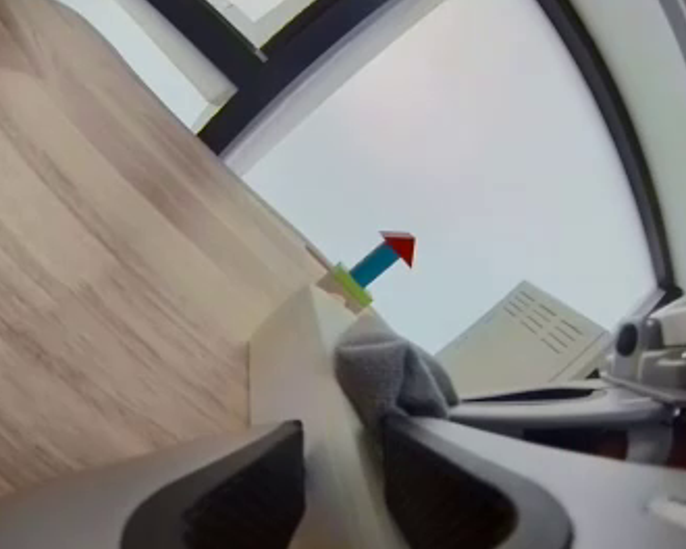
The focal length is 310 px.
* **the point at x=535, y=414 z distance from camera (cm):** 10.4
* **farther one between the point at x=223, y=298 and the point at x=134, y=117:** point at x=134, y=117
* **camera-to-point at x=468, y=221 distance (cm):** 90.5
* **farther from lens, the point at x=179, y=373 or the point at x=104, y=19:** point at x=104, y=19
